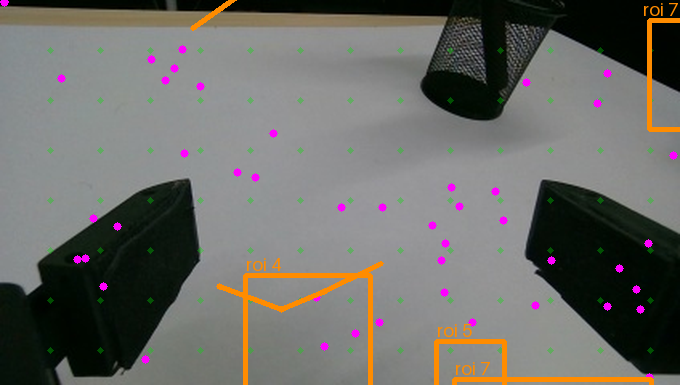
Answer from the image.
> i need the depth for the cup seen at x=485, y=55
280 mm
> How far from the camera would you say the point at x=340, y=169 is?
231 mm
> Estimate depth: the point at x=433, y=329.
162 mm
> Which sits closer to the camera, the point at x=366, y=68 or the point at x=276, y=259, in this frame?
the point at x=276, y=259
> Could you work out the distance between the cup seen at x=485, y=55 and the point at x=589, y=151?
141 mm
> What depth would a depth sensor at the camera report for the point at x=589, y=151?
321 mm
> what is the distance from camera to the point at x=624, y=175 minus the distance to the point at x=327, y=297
140 mm
